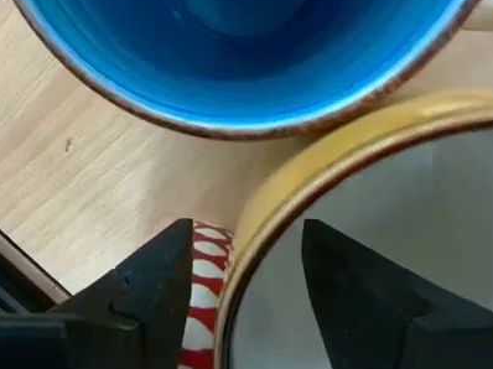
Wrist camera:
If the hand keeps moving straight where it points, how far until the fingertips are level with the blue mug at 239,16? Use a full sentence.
In the gripper's forward direction, the gap from the tips to the blue mug at 239,16 measures 7.6 cm.

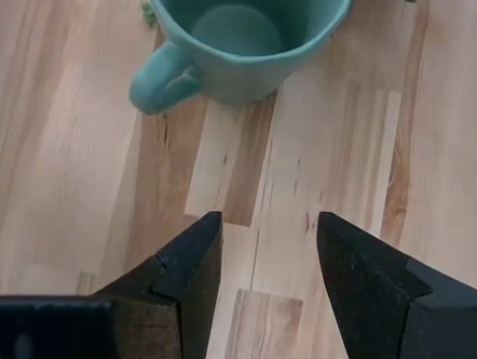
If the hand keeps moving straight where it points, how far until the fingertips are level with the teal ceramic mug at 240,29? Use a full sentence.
In the gripper's forward direction, the gap from the tips to the teal ceramic mug at 240,29 measures 15.7 cm.

